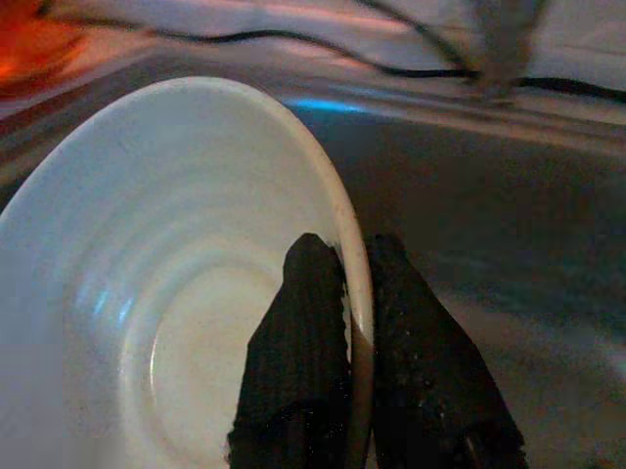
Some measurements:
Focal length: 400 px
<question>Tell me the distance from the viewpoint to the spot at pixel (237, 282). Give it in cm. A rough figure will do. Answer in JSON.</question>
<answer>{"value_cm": 14}</answer>
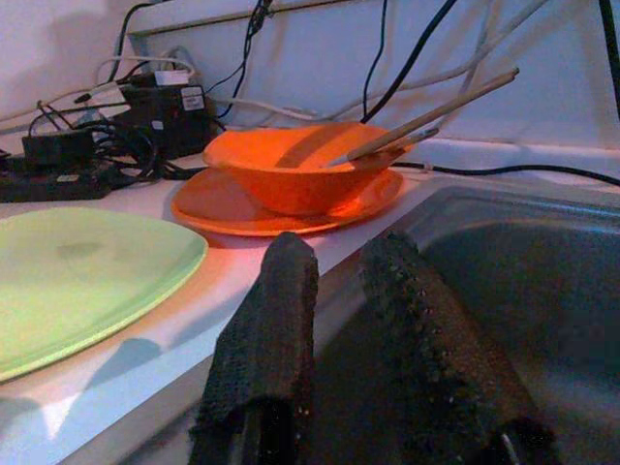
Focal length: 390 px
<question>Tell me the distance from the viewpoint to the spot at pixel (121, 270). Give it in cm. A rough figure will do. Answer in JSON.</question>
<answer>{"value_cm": 27}</answer>
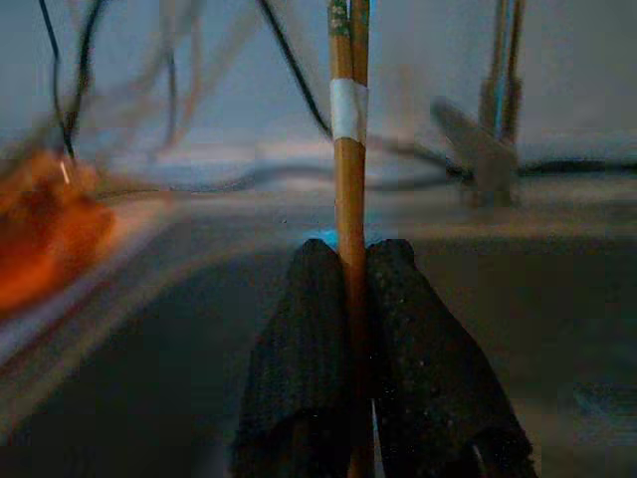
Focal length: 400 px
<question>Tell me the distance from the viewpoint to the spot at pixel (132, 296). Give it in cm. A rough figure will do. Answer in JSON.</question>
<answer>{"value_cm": 25}</answer>
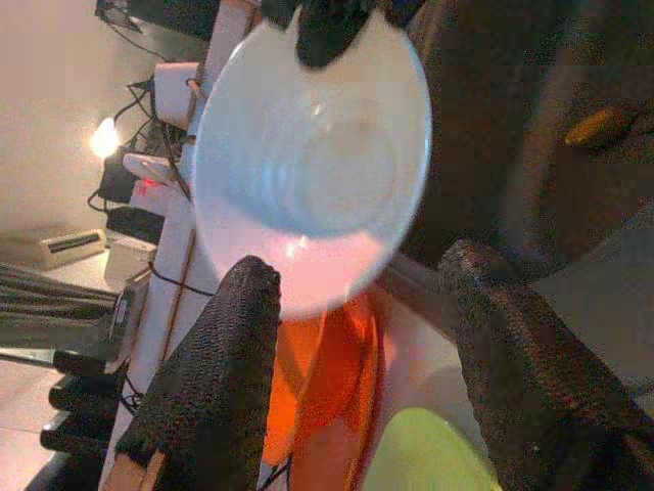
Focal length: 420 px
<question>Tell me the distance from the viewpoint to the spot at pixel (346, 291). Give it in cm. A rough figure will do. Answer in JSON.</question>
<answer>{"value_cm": 19}</answer>
